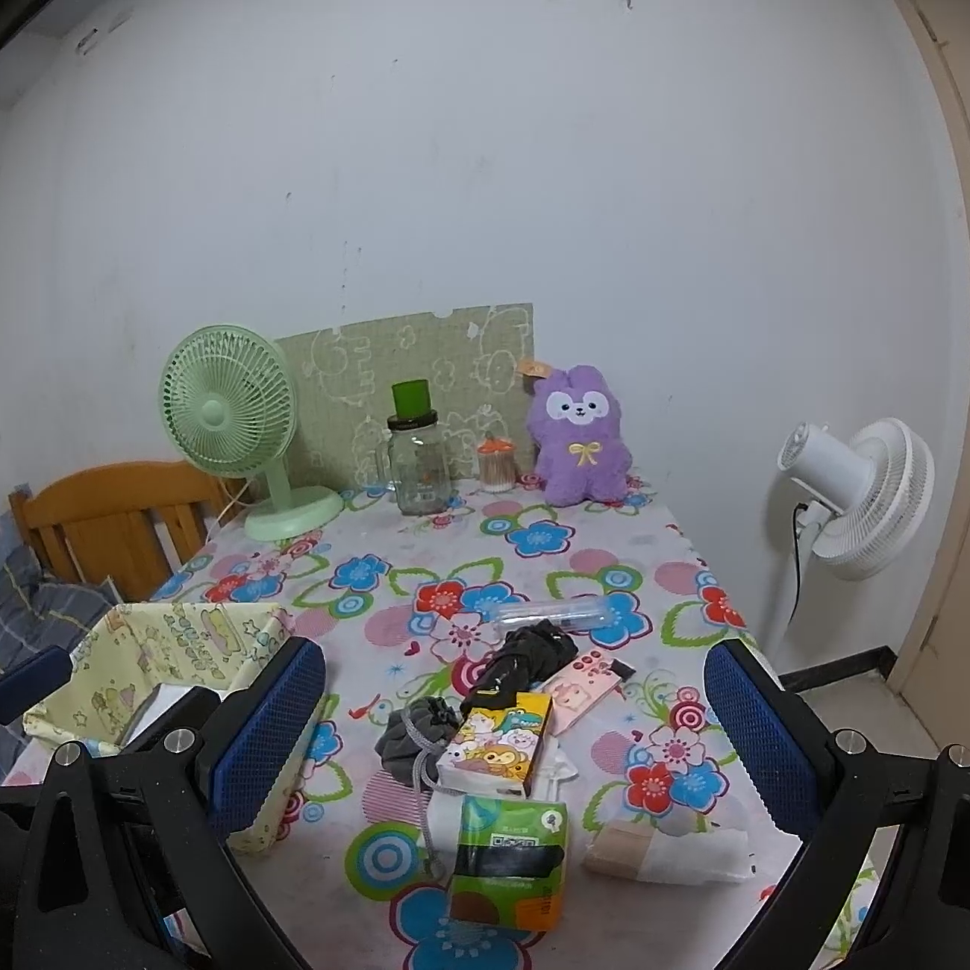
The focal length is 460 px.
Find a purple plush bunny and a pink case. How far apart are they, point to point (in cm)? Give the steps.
Purple plush bunny: pixel (581, 437), depth ≈ 63.6 cm
Pink case: pixel (585, 687), depth ≈ 32.3 cm
Gap across the image ≈ 23.9 cm
Depth gap = 63.6 - 32.3 = 31.3 cm
Total distance = sqrt(gap across the image^2 + depth gap^2) = sqrt(23.9^2 + 31.3^2) = 39.4 cm
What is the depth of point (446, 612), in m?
0.443
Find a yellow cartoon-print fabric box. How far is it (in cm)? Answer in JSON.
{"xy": [167, 650], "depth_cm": 30.6}
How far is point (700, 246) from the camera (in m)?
0.631
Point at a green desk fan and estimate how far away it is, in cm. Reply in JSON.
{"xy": [234, 418], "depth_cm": 50.8}
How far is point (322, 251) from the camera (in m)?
0.626
